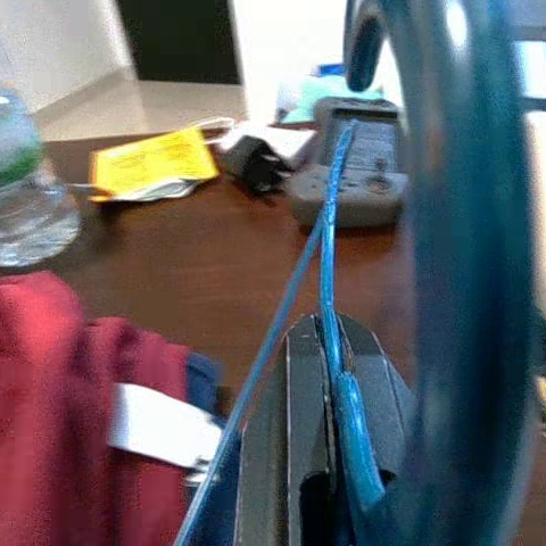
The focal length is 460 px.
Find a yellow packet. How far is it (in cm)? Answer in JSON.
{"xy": [126, 170], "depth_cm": 49.6}
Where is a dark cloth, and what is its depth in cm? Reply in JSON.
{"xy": [23, 471], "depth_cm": 13.7}
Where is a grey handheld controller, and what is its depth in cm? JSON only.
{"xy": [374, 179], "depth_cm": 37.9}
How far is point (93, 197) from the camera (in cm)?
45.2
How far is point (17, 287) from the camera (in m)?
0.224
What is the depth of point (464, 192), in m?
0.044
